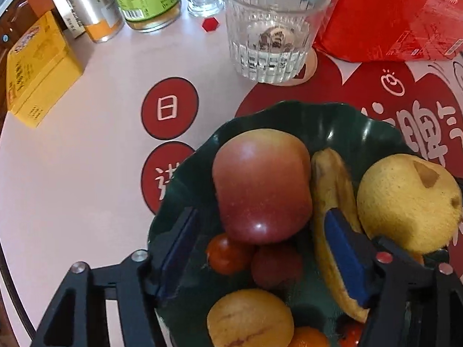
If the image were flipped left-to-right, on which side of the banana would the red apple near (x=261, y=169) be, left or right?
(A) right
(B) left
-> (A) right
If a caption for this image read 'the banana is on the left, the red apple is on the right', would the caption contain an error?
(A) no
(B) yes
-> (B) yes
